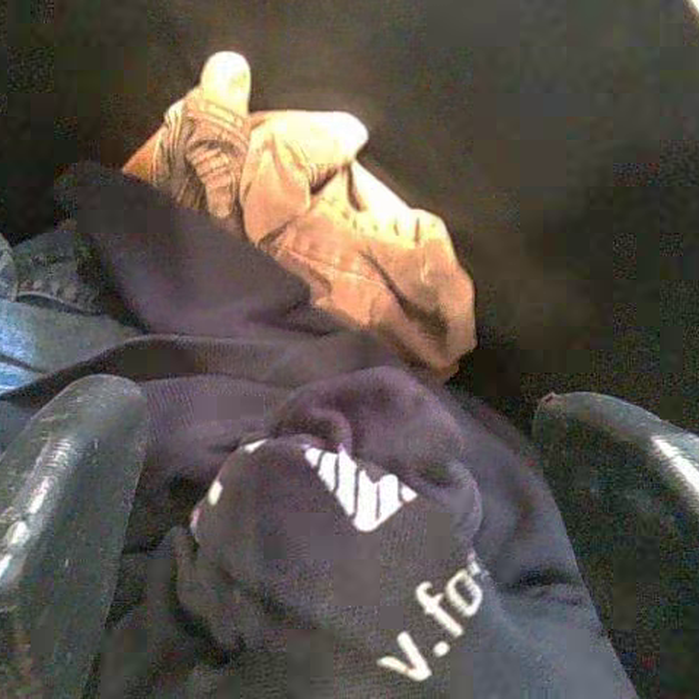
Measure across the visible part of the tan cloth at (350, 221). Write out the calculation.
Real size ≈ 16.3 cm
Edge pixels: (179, 102), (472, 306)
Apparent size = sqrt((472 - 179)^2 + (306 - 102)^2) = 357 px
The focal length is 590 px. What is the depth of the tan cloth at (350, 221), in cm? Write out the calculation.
Depth = focal length * real size / apparent size = 590 * 16.3 / 357 = 26.9 cm
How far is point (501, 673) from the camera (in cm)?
11.5
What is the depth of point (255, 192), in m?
0.275
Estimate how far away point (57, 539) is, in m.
0.065
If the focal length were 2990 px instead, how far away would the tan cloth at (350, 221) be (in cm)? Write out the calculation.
Depth = focal length * real size / apparent size = 2990 * 16.3 / 357 = 136.5 cm
